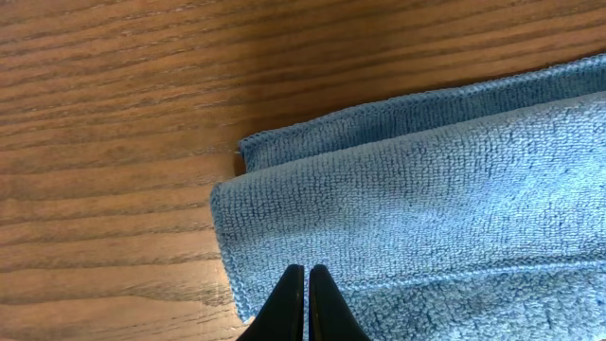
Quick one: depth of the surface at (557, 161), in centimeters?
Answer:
10.5 cm
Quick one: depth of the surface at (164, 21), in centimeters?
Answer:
12.2 cm
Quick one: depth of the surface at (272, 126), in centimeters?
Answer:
12.7 cm
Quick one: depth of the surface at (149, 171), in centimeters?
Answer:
13.1 cm
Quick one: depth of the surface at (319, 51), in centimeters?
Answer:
12.3 cm
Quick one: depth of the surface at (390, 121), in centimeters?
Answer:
12.2 cm
